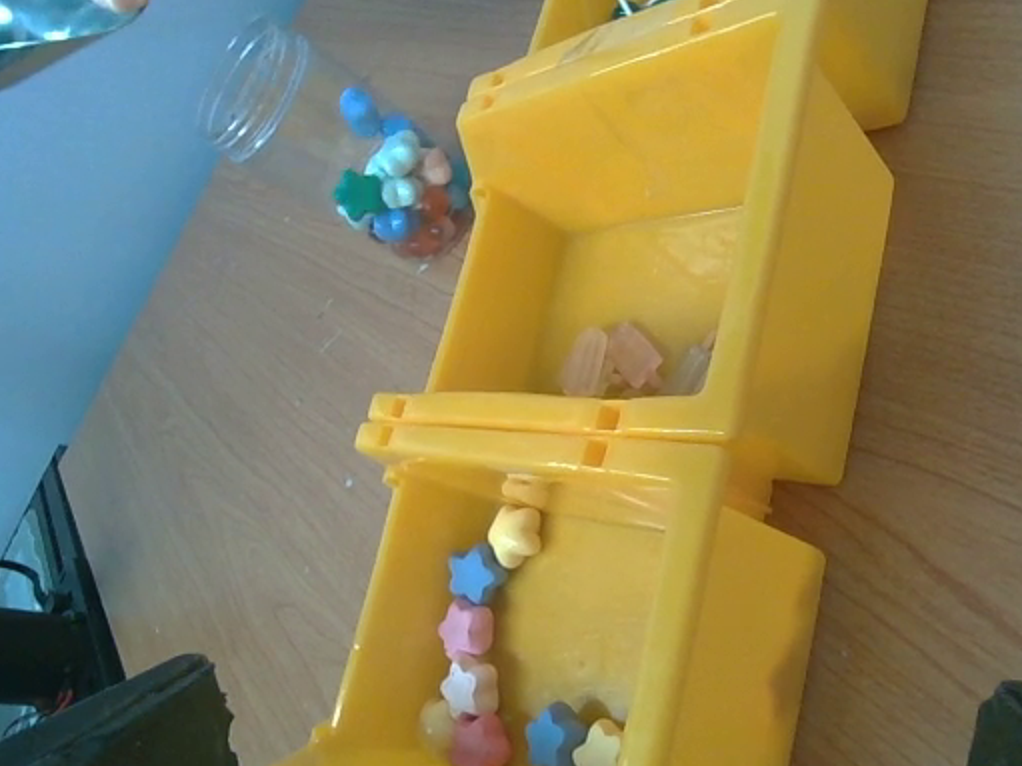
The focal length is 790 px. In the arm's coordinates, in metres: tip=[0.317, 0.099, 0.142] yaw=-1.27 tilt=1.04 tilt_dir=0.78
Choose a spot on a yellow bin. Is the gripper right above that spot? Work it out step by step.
Yellow bin: at (661, 615)
Where the gripper would land: (949, 753)
Error right in the image ≈ -0.030 m
Error up in the image ≈ 0.025 m
Image right, in the arm's axes = (cos(yaw), sin(yaw)) = (cos(-1.27), sin(-1.27)) = (0.296, -0.955)
Image up, in the arm's axes = (-sin(yaw), cos(yaw)) = (0.955, 0.296)
Move = error right * image right + error up * image up = -0.030 * (0.296, -0.955) + 0.025 * (0.955, 0.296) = (0.015, 0.036) m
Goal = tip + move = (0.317, 0.099) + (0.015, 0.036) = (0.332, 0.135) m
Distance to move = sqrt(0.015^2 + 0.036^2) = 0.039 m
Lined up (within 0.02 m)? 0.039 >= 0.02, so no
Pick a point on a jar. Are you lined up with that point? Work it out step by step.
Jar: at (287, 115)
Where the gripper would land: (949, 753)
Error right in the image ≈ -0.200 m
Error up in the image ≈ 0.255 m
Image right, in the arm's axes = (cos(yaw), sin(yaw)) = (cos(-1.27), sin(-1.27)) = (0.296, -0.955)
Image up, in the arm's axes = (-sin(yaw), cos(yaw)) = (0.955, 0.296)
Move = error right * image right + error up * image up = -0.200 * (0.296, -0.955) + 0.255 * (0.955, 0.296) = (0.184, 0.266) m
Goal = tip + move = (0.317, 0.099) + (0.184, 0.266) = (0.501, 0.365) m
Distance to move = sqrt(0.184^2 + 0.266^2) = 0.323 m
Lined up (within 0.02 m)? 0.323 >= 0.02, so no
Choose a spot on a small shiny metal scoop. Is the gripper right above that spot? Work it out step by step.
Small shiny metal scoop: at (25, 11)
Where the gripper would land: (949, 753)
Error right in the image ≈ -0.261 m
Error up in the image ≈ 0.282 m
Image right, in the arm's axes = (cos(yaw), sin(yaw)) = (cos(-1.27), sin(-1.27)) = (0.296, -0.955)
Image up, in the arm's axes = (-sin(yaw), cos(yaw)) = (0.955, 0.296)
Move = error right * image right + error up * image up = -0.261 * (0.296, -0.955) + 0.282 * (0.955, 0.296) = (0.192, 0.333) m
Goal = tip + move = (0.317, 0.099) + (0.192, 0.333) = (0.509, 0.432) m
Distance to move = sqrt(0.192^2 + 0.333^2) = 0.384 m
Lined up (within 0.02 m)? 0.384 >= 0.02, so no
